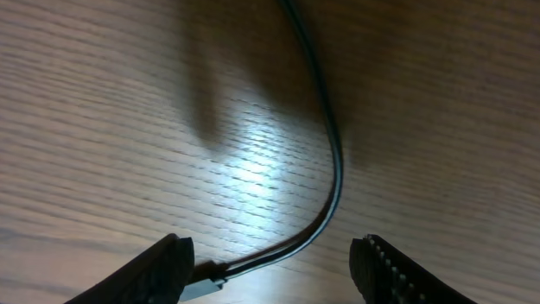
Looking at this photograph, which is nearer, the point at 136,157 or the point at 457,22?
the point at 457,22

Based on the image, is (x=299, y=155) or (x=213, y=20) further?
(x=299, y=155)

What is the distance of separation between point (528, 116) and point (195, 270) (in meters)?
0.18

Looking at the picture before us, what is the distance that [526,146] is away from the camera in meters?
0.12

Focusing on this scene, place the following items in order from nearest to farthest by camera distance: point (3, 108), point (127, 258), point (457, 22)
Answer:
point (457, 22) < point (3, 108) < point (127, 258)

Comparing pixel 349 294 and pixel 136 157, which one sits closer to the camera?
pixel 136 157

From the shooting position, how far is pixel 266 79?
0.11 metres

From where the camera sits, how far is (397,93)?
11.2cm

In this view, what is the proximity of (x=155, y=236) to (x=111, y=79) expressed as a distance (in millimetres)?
83

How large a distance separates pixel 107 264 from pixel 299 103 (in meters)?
0.14

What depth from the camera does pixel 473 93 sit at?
0.11 m

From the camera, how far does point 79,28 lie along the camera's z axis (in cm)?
10.6

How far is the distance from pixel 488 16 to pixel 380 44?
3.8 cm

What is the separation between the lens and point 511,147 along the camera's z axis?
0.12 metres

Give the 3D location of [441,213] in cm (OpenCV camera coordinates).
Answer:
(8.4, 3.0, 13.6)

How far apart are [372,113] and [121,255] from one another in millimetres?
152

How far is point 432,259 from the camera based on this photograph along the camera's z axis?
0.491 feet

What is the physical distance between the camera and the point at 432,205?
0.14 meters

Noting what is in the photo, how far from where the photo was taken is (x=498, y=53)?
0.340 feet

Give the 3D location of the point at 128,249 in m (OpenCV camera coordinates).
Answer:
(-0.078, 0.054, 0.155)

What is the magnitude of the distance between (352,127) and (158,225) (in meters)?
0.11

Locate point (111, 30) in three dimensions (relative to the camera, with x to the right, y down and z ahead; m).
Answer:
(-0.060, -0.046, 0.106)

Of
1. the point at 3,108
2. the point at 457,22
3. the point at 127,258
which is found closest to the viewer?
the point at 457,22
